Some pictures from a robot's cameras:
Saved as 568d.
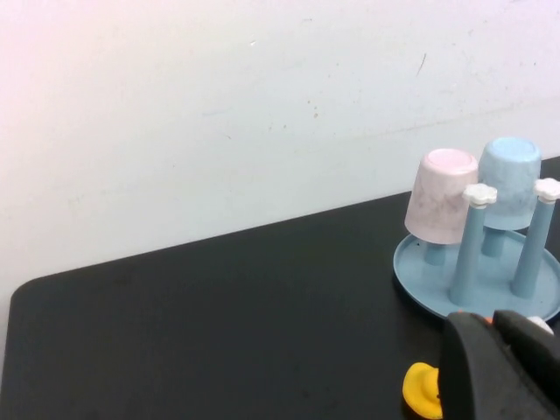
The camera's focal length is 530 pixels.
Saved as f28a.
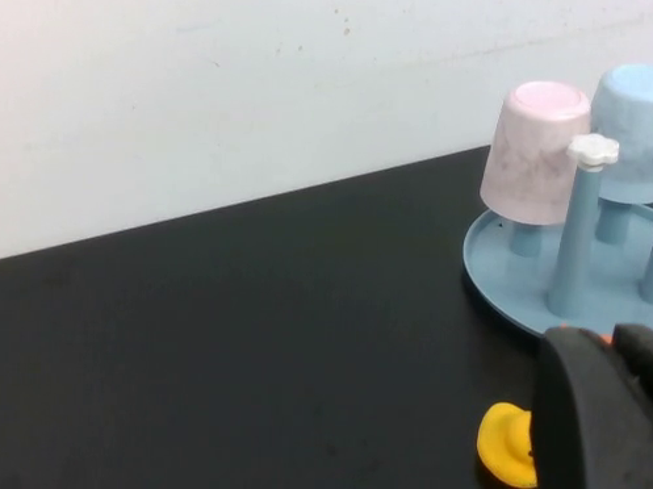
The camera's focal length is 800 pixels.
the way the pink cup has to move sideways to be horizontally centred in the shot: left.
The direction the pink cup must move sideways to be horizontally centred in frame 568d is left.
